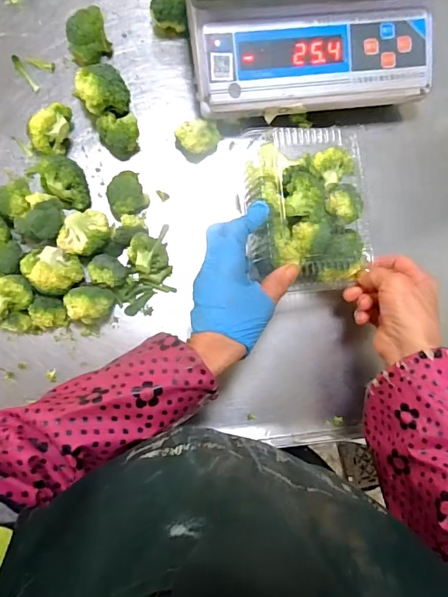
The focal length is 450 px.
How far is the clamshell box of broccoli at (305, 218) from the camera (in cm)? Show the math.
Endpoints: (298, 128), (298, 290)
True size: about 17.3 cm
Apparent size = 290 - 128 = 162 px
Distance = focal length * true size / apparent size = 450 * 17.3 / 162 = 48.1 cm
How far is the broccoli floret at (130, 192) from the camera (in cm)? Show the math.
Endpoints: (118, 173), (138, 214)
True size: about 5.2 cm
Apparent size = sqrt((138 - 118)^2 + (214 - 173)^2) = 46 px
Distance = focal length * true size / apparent size = 450 * 5.2 / 46 = 50.9 cm
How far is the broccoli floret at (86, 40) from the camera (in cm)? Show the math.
Endpoints: (79, 9), (95, 64)
True size: about 6.8 cm
Apparent size = sqrt((95 - 79)^2 + (64 - 9)^2) = 57 px
Distance = focal length * true size / apparent size = 450 * 6.8 / 57 = 53.7 cm
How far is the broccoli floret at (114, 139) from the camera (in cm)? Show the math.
Endpoints: (128, 113), (128, 160)
True size: about 5.4 cm
Apparent size = 160 - 113 = 47 px
Distance = focal length * true size / apparent size = 450 * 5.4 / 47 = 51.7 cm
